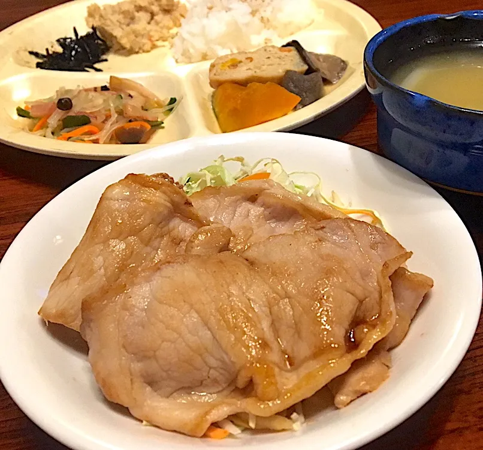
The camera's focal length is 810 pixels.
The length of the kabocha pumpkin wedge is about 1.9 inches.
Of the two, the shredded cabbage and the black seaweed side dish at pixel (75, 53), the one nearest the camera is the shredded cabbage.
The camera sees the harusame salad at pixel (99, 113) at a depth of 19.2 inches.
